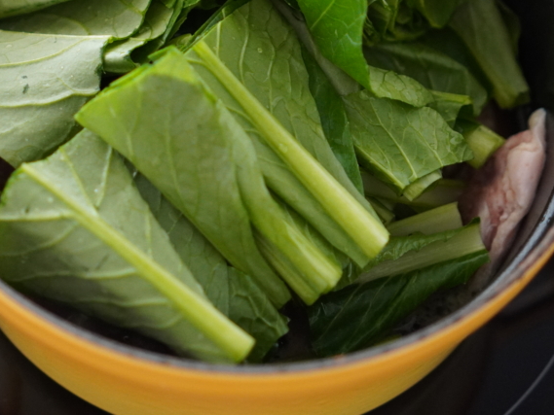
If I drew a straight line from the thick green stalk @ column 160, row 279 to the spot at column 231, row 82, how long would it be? around 6.6 cm
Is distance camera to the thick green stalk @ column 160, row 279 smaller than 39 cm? yes
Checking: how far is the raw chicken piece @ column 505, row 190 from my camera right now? around 34.6 cm
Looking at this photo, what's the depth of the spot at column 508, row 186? around 34.5 cm
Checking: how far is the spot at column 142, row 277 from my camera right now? around 28.2 cm
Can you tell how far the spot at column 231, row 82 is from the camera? around 30.7 cm
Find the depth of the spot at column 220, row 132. around 28.8 cm
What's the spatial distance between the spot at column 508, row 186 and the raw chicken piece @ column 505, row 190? around 0.2 cm
